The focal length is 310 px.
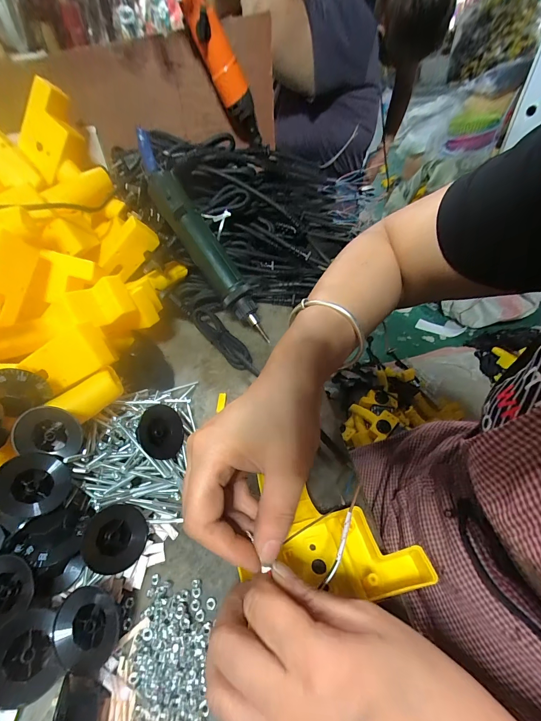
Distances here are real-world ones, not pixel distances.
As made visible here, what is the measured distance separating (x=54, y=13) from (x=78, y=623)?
4.550ft

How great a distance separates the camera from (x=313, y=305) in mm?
258

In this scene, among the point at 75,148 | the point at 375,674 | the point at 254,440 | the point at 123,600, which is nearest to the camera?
the point at 375,674

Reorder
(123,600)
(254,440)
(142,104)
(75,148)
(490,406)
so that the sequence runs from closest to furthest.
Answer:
(254,440), (123,600), (490,406), (75,148), (142,104)

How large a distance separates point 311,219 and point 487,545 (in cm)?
49.8

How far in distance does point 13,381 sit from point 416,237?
14.12 inches

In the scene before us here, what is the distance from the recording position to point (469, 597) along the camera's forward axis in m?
0.271

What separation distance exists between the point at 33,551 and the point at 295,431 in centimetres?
21.5

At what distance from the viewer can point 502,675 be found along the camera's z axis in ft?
0.799

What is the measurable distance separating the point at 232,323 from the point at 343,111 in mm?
785

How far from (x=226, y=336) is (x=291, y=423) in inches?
9.49

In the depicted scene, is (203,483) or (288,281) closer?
(203,483)

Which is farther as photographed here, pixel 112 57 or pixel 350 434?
pixel 350 434

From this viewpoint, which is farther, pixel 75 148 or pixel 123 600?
pixel 75 148

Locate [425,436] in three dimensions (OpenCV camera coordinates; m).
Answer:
(0.209, 0.110, 0.432)

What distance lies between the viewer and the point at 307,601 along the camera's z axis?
145 mm

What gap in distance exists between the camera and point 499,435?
0.220m

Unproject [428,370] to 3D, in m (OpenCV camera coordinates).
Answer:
(0.697, 0.069, 1.462)

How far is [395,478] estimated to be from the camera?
1.366 feet

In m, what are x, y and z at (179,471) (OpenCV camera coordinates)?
(-0.085, 0.105, 0.268)

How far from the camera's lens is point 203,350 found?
16.13 inches

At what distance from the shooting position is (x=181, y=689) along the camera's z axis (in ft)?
0.526

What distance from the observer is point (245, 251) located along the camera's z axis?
1.594ft
